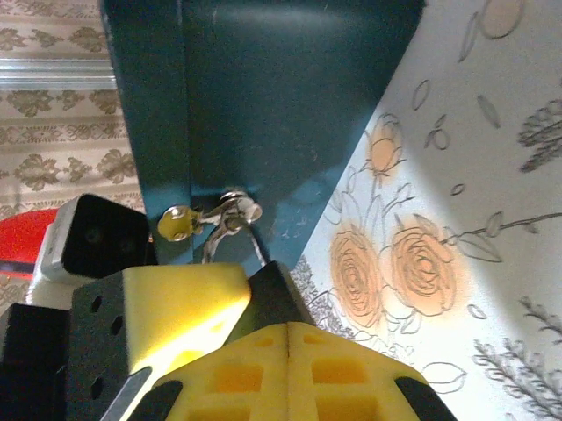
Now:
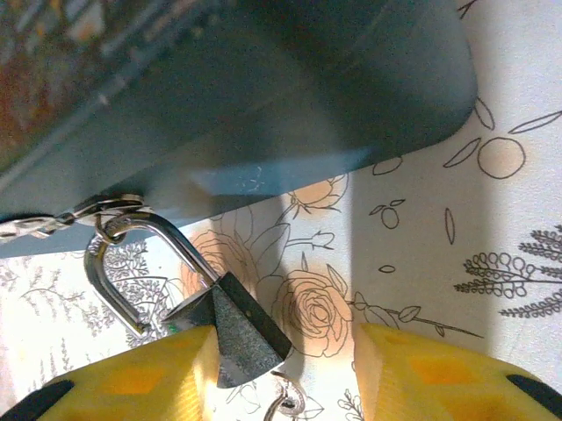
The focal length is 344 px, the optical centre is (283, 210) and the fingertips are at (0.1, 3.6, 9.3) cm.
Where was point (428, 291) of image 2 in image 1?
[500, 190]
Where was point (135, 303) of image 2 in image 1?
[317, 323]
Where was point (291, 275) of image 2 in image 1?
[395, 240]
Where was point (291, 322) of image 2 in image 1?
[409, 287]
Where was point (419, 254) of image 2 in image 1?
[477, 157]
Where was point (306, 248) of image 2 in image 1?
[396, 208]
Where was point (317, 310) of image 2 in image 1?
[423, 264]
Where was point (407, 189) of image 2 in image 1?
[442, 103]
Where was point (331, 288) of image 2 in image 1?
[425, 235]
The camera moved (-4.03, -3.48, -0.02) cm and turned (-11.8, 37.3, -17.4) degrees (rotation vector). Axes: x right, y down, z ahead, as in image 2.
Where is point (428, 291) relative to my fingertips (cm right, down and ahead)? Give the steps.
In image 1: (500, 190)
Lens distortion: small
With the camera's turn undone = (500, 190) rotated by (11.8, -37.3, 17.4) degrees = (263, 150)
Parallax in x = 263 - 428 = -165 px
Pixels from centre = 263 - 283 = -20 px
Depth = (focal length · move right - pixels from centre · move ahead) / parallax = (344 · (-4.03) - (-20) · (-0.02)) / (-165) = (-1386.32 - 0.4) / (-165) = -1386.72 / (-165) = 8.4 cm
Right of the camera = (x - centre x) · depth / focal length = (428 - 283) · 8.4 / 344 = 3.5 cm
Down from the camera = (y - centre y) · depth / focal length = (291 - 210) · 8.4 / 344 = 2.0 cm
From the fingertips = (right, down, depth) - fingertips = (3.5, 2.0, 8.4) - (0.1, 3.6, 9.3) = (3.4, -1.6, -0.9) cm
Between the fingers? maybe
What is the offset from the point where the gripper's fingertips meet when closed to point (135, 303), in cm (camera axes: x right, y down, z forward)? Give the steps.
In image 1: (317, 323)
Lens distortion: small
With the camera's turn undone = (317, 323) rotated by (11.8, -37.3, 17.4) degrees = (46, 228)
Parallax in x = 46 - 135 = -89 px
Pixels from centre = 46 - 283 = -237 px
Depth = (focal length · move right - pixels from centre · move ahead) / parallax = (344 · (-4.03) - (-237) · (-0.02)) / (-89) = (-1386.32 - 4.74) / (-89) = -1391.06 / (-89) = 15.6 cm
Right of the camera = (x - centre x) · depth / focal length = (135 - 283) · 15.6 / 344 = -6.7 cm
Down from the camera = (y - centre y) · depth / focal length = (303 - 210) · 15.6 / 344 = 4.2 cm
From the fingertips = (right, down, depth) - fingertips = (-6.7, 4.2, 15.6) - (0.1, 3.6, 9.3) = (-6.8, 0.6, 6.3) cm
Between the fingers? no
